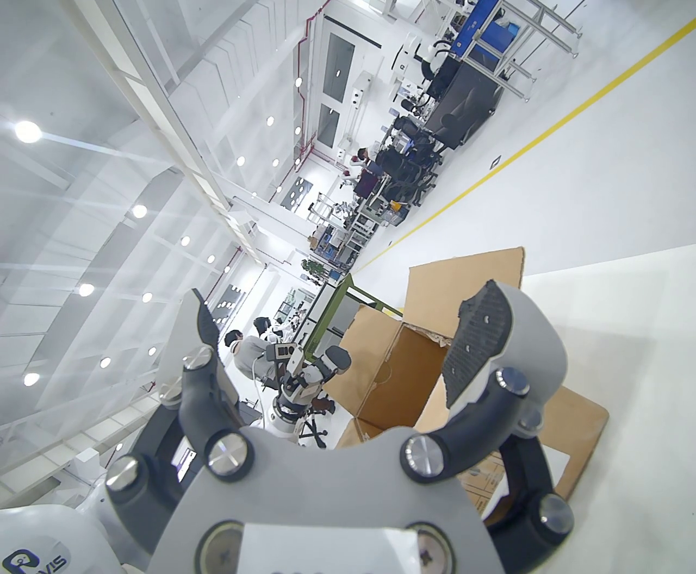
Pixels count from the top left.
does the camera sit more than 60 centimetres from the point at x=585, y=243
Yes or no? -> yes
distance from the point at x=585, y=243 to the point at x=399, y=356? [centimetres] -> 122.0
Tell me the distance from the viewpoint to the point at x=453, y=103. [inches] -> 143.5
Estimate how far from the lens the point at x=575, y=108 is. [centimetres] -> 164.4
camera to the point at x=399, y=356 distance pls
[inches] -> 21.2
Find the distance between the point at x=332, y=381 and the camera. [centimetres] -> 59.7
